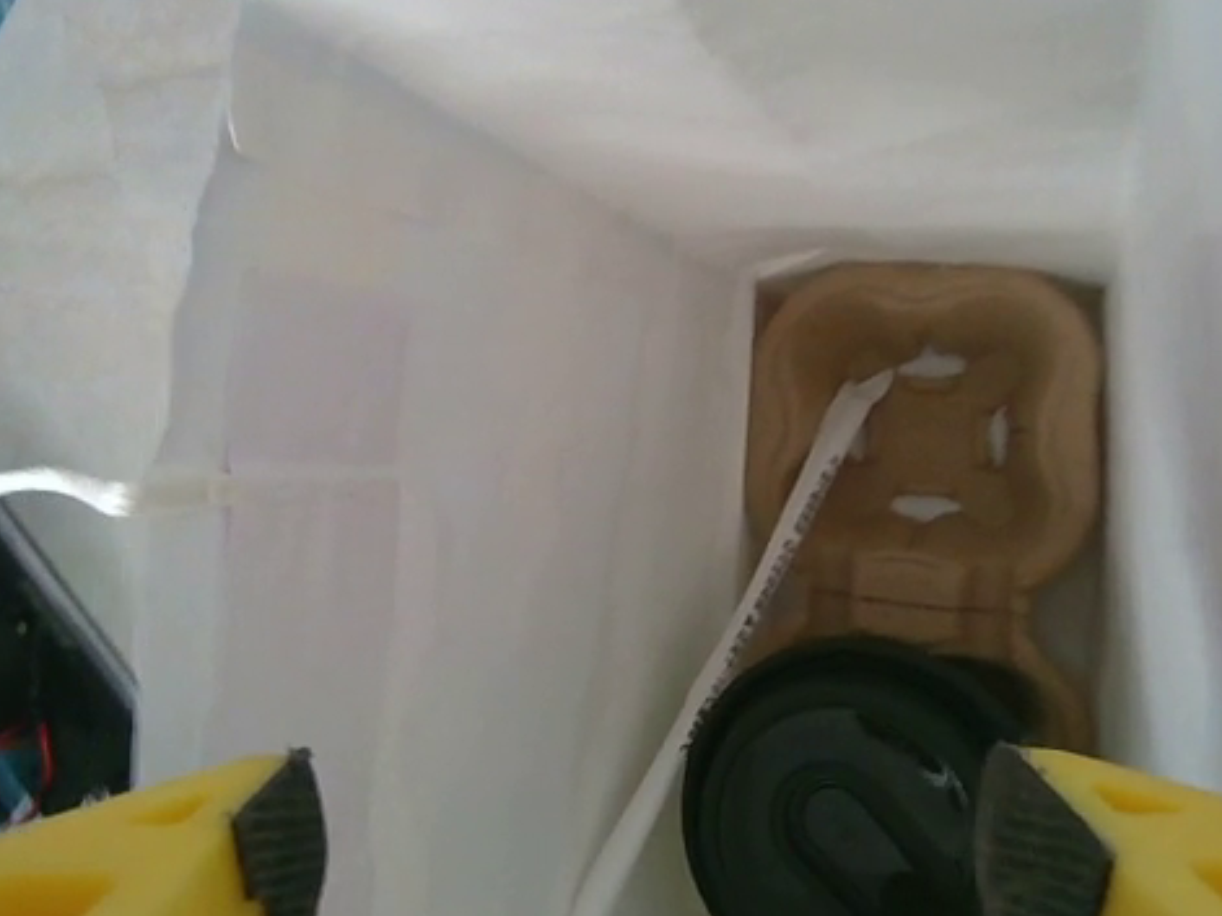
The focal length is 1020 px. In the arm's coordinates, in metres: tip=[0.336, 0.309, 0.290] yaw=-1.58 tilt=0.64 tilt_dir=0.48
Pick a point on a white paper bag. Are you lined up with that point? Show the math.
White paper bag: at (515, 172)
Where the gripper would land, going straight down: (902, 601)
Error right in the image ≈ -0.055 m
Error up in the image ≈ 0.094 m
Image right, in the arm's axes = (cos(yaw), sin(yaw)) = (cos(-1.58), sin(-1.58)) = (-0.009, -1.000)
Image up, in the arm's axes = (-sin(yaw), cos(yaw)) = (1.000, -0.009)
Move = error right * image right + error up * image up = -0.055 * (-0.009, -1.000) + 0.094 * (1.000, -0.009) = (0.094, 0.054) m
New position = tip + move = (0.336, 0.309) + (0.094, 0.054) = (0.430, 0.363) m
Length of the move = sqrt(0.094^2 + 0.054^2) = 0.108 m
Lined up (within 0.02 m)? 0.108 >= 0.02, so no
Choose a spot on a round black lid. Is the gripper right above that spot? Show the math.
Round black lid: at (836, 761)
Where the gripper would land, going straight down: (902, 601)
Error right in the image ≈ -0.009 m
Error up in the image ≈ -0.031 m
Image right, in the arm's axes = (cos(yaw), sin(yaw)) = (cos(-1.58), sin(-1.58)) = (-0.009, -1.000)
Image up, in the arm's axes = (-sin(yaw), cos(yaw)) = (1.000, -0.009)
Move = error right * image right + error up * image up = -0.009 * (-0.009, -1.000) + (-0.031) * (1.000, -0.009) = (-0.031, 0.009) m
New position = tip + move = (0.336, 0.309) + (-0.031, 0.009) = (0.305, 0.318) m
Length of the move = sqrt((-0.031)^2 + 0.009^2) = 0.032 m
Lined up (within 0.02 m)? 0.032 >= 0.02, so no
